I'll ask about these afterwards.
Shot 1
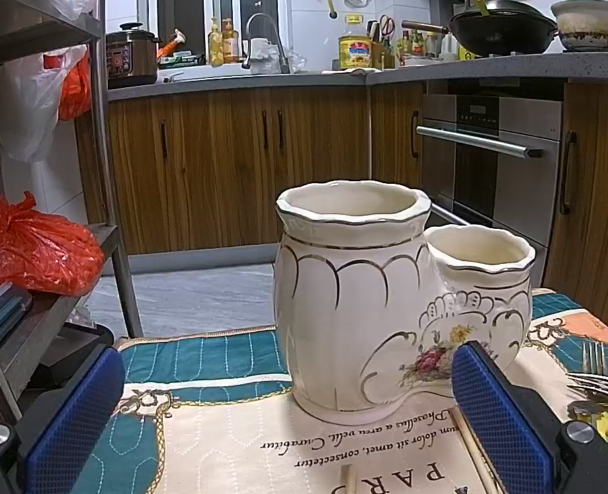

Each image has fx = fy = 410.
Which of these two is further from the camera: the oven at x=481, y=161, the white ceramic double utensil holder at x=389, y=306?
the oven
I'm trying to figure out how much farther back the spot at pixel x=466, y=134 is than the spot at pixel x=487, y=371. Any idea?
799 mm
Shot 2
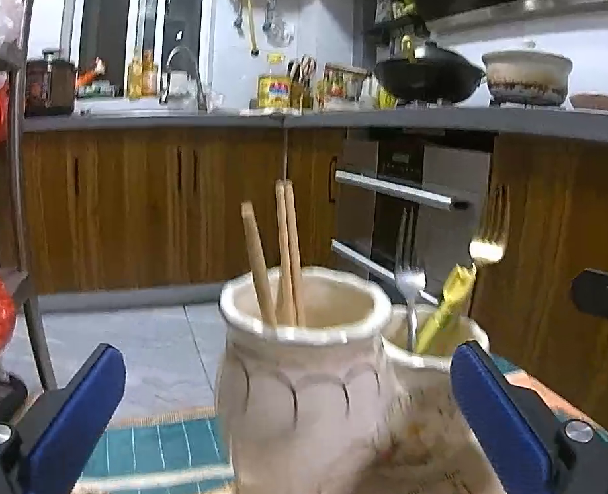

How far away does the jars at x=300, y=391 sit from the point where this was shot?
170 mm
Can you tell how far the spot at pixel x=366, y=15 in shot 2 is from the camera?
1813 mm
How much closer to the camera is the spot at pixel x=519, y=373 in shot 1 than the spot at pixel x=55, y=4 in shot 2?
1155 mm
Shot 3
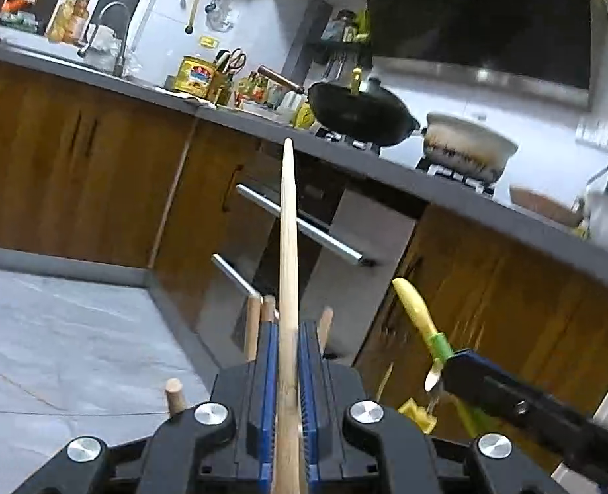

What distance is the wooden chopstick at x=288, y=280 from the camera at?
147 mm
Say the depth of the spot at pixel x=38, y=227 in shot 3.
1250 mm
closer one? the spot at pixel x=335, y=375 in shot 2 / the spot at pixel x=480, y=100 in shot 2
the spot at pixel x=335, y=375 in shot 2
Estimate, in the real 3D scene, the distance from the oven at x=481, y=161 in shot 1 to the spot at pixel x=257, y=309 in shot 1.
885 mm
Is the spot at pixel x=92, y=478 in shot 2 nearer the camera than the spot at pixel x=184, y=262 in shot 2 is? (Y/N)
Y
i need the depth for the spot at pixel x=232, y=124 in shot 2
1529 mm
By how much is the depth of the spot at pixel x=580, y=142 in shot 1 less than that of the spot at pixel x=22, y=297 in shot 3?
570 mm
